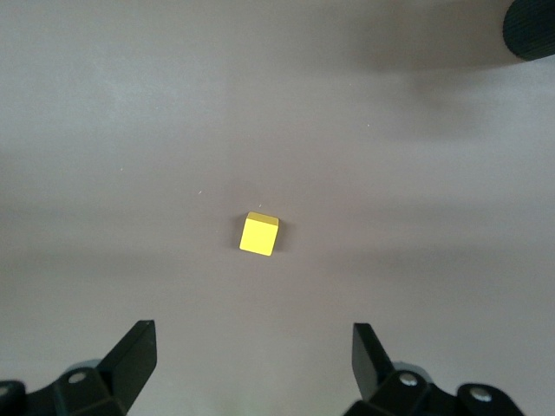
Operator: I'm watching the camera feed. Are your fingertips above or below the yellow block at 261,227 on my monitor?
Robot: below
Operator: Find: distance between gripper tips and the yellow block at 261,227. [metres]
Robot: 0.344 m
